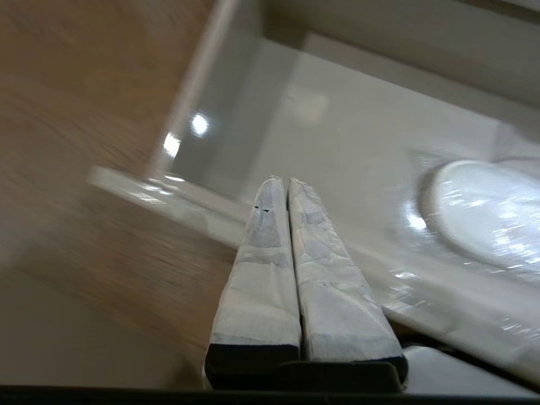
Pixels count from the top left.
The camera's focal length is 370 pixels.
Input: Guess how far the spot at pixel [98, 211] is from the lens. Measure in cm.
Output: 97.5 cm.
Input: Range to the spot at pixel [332, 63]? Measure in cm.
Output: 54.6 cm.
Input: For this image, determine the depth of the spot at pixel [11, 250]. Measure in cm.
Output: 101.5 cm.
Input: Could you figure out which of the spot at pixel [67, 277] and the spot at pixel [539, 252] is farther away?
Output: The spot at pixel [67, 277].
Input: What distance separates the spot at pixel [71, 229] from the camera? Measure in cm.
Output: 98.6 cm.
Input: Given 80 cm, is the spot at pixel [111, 250] nearer the camera than that?
Output: No.
